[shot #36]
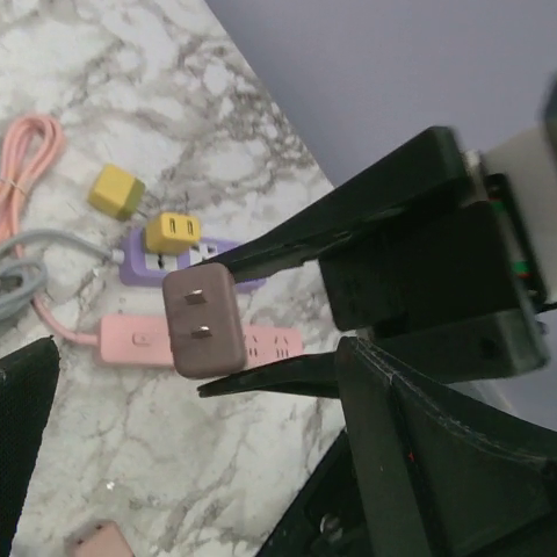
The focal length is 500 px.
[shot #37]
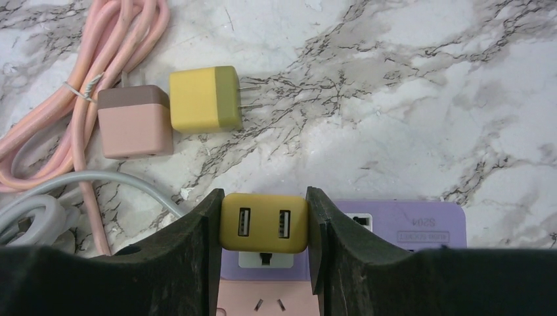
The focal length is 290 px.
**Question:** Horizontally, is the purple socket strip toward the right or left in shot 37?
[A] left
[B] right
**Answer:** [B] right

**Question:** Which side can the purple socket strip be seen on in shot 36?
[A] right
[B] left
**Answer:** [B] left

